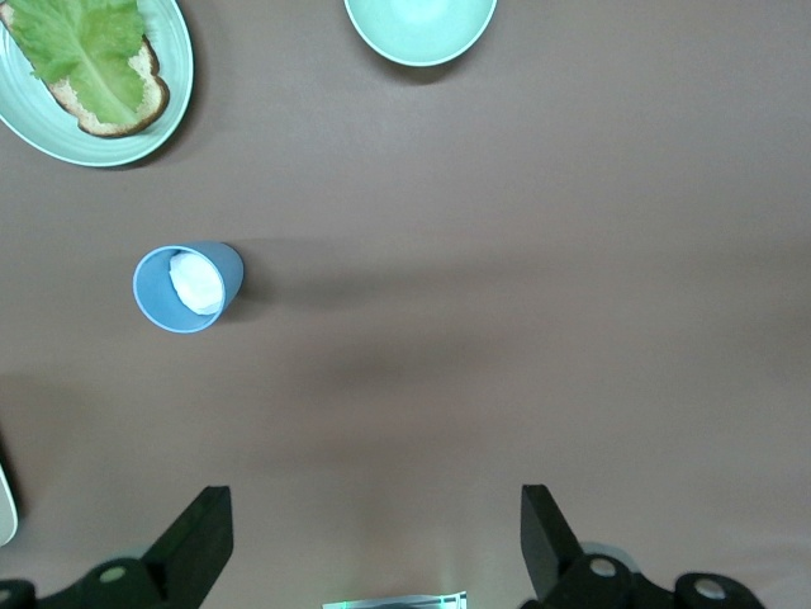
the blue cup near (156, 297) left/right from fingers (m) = 0.225 left
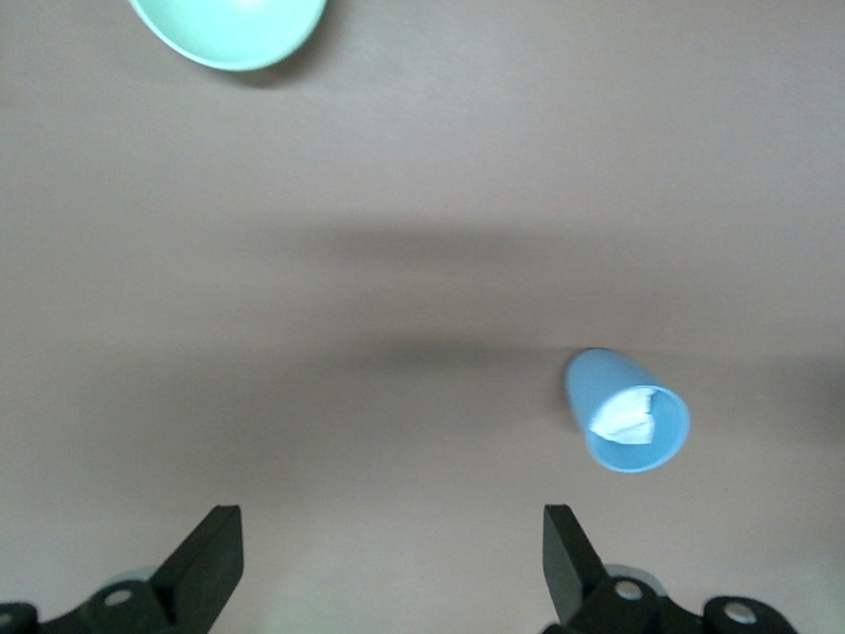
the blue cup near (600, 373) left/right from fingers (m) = 0.156 right
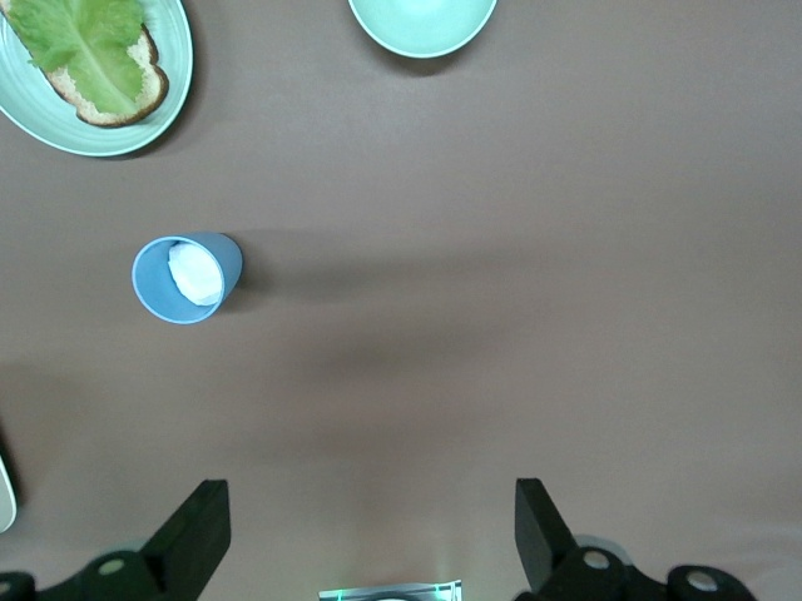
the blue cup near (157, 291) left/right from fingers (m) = 0.220 left
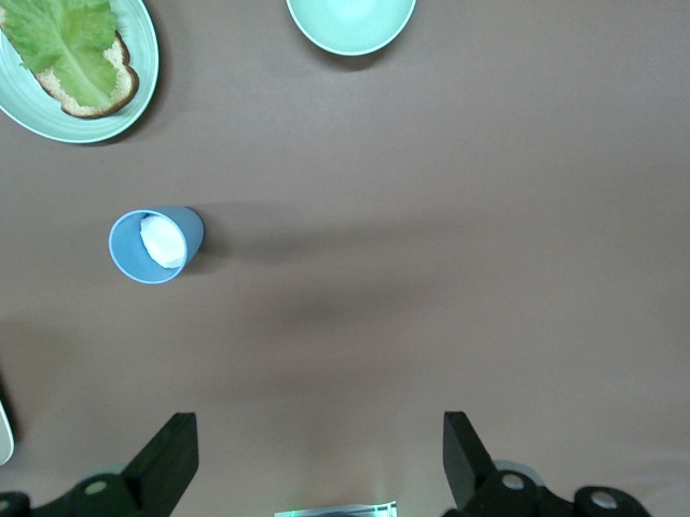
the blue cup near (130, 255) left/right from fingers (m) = 0.228 left
